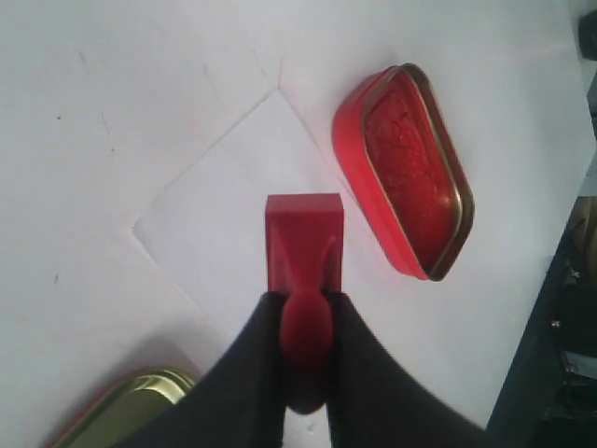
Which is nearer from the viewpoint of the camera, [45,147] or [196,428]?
[196,428]

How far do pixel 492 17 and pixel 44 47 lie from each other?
38.2cm

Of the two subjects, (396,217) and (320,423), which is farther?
(396,217)

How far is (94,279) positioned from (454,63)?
0.31 metres

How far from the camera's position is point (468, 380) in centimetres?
36.4

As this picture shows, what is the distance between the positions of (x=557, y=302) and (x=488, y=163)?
0.586ft

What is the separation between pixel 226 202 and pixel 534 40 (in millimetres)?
430

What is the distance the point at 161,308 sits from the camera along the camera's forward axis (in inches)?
7.34

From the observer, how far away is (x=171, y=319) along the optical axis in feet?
0.62

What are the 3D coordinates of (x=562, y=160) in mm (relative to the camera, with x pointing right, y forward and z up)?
(303, 530, 49)

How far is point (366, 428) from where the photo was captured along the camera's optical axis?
63mm

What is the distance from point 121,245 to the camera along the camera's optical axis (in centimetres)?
17.6

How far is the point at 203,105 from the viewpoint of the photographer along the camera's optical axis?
0.664 feet

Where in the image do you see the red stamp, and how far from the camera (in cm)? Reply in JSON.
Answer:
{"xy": [304, 231], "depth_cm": 11.2}

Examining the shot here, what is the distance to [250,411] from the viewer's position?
67 mm

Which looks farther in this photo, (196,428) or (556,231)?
(556,231)

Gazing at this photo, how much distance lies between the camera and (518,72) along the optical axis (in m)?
0.45

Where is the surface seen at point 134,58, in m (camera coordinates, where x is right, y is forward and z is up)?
(-0.063, 0.181, 0.057)
